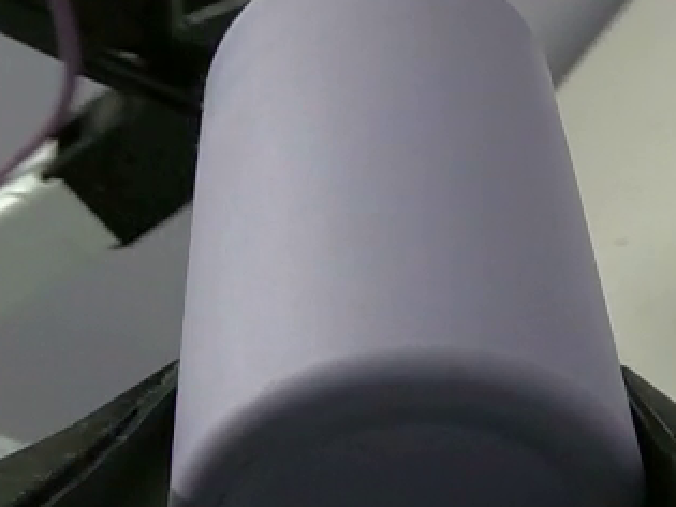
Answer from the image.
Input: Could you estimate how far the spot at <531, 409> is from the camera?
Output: 9.6 centimeters
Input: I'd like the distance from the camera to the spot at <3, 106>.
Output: 74.4 centimeters
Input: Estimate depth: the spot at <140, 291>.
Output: 84.8 centimeters
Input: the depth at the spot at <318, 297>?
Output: 10.3 centimeters
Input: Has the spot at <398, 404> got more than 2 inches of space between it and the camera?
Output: yes
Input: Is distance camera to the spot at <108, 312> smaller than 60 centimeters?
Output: no
